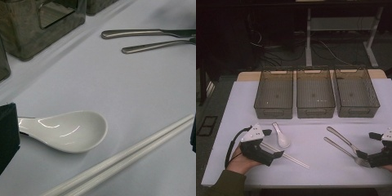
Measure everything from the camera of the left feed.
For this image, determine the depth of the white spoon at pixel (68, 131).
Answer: 6.8 in
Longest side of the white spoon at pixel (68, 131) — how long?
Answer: 2.6 in
